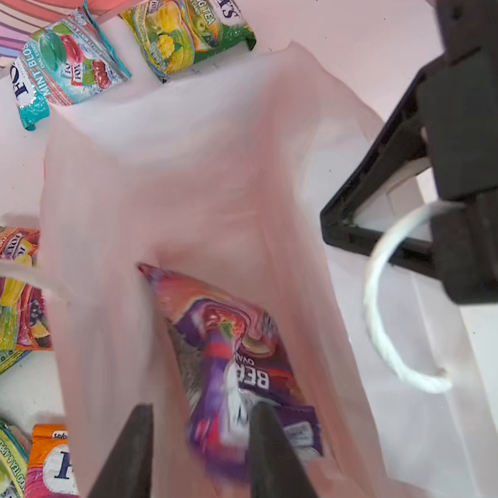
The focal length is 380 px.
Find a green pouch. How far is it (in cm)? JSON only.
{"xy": [188, 24], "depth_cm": 48.2}
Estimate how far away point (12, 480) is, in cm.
34.4
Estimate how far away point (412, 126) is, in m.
0.129
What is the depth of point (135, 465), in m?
0.075
